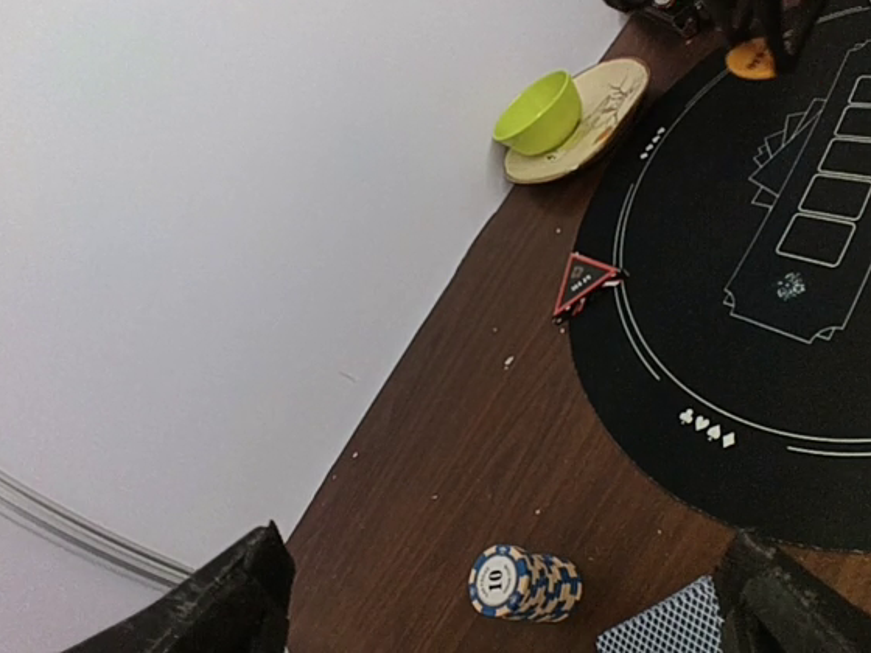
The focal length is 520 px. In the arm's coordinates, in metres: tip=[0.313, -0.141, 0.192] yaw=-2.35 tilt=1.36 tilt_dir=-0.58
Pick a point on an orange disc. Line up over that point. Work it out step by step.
Orange disc: pixel (752, 61)
Spot straight below the gripper: (770, 637)
Gap right in the image ~ 0.137 m (measured parallel to the ground, though from here the point appears left of the landing spot)
Gap up in the image ~ 0.291 m
Image right, in the arm's axes = (cos(yaw), sin(yaw)) = (cos(-2.35), sin(-2.35)) = (-0.703, -0.711)
Image up, in the arm's axes = (-sin(yaw), cos(yaw)) = (0.711, -0.703)
Move = gap right * image right + gap up * image up = 0.137 * (-0.703, -0.711) + 0.291 * (0.711, -0.703) = (0.111, -0.302) m
Target = tip + move = (0.313, -0.141) + (0.111, -0.302) = (0.424, -0.443) m
Length of the move = sqrt(0.111**2 + (-0.302)**2) = 0.322 m
Lined up already (within 0.02 m)? 0.322 >= 0.02, so no
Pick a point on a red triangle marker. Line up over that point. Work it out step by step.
Red triangle marker: pixel (585, 275)
Spot straight below the gripper: (770, 637)
Gap right in the image ~ -0.057 m
Gap up in the image ~ 0.282 m
Image right, in the arm's axes = (cos(yaw), sin(yaw)) = (cos(-2.35), sin(-2.35)) = (-0.703, -0.711)
Image up, in the arm's axes = (-sin(yaw), cos(yaw)) = (0.711, -0.703)
Move = gap right * image right + gap up * image up = -0.057 * (-0.703, -0.711) + 0.282 * (0.711, -0.703) = (0.241, -0.158) m
Target = tip + move = (0.313, -0.141) + (0.241, -0.158) = (0.554, -0.299) m
Length of the move = sqrt(0.241**2 + (-0.158)**2) = 0.288 m
Lined up already (within 0.02 m)? 0.288 >= 0.02, so no
